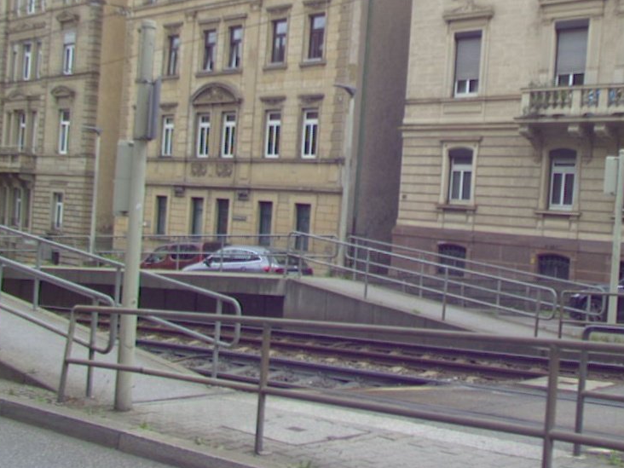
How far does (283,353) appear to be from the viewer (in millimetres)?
13493

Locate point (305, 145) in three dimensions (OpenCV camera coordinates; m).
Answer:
(-0.22, -3.29, 32.34)

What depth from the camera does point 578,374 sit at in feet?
37.4

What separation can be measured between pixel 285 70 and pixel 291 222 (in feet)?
18.8

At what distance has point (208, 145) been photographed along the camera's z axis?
128 ft

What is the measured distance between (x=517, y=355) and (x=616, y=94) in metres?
12.1

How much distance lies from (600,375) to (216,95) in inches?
1045

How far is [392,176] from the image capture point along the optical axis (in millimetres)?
32883

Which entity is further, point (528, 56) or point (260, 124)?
point (260, 124)

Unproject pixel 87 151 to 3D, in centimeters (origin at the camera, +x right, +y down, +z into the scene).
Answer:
(-1109, -401, 4276)

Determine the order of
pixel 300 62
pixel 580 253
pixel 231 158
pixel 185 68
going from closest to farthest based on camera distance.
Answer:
pixel 580 253
pixel 300 62
pixel 231 158
pixel 185 68

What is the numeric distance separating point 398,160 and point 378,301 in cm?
1778

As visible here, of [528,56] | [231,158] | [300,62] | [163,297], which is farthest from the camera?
[231,158]

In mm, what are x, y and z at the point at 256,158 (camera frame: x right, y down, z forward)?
(-2177, -2934, 33876)

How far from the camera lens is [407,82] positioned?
2871 cm

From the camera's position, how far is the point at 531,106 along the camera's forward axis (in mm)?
24514

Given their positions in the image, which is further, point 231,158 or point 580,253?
point 231,158

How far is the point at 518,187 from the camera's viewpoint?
83.7ft

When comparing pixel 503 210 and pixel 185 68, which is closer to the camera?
pixel 503 210

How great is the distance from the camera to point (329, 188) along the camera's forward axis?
1218 inches

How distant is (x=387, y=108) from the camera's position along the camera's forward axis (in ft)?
106

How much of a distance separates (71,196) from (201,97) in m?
11.0

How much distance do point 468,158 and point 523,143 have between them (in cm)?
217
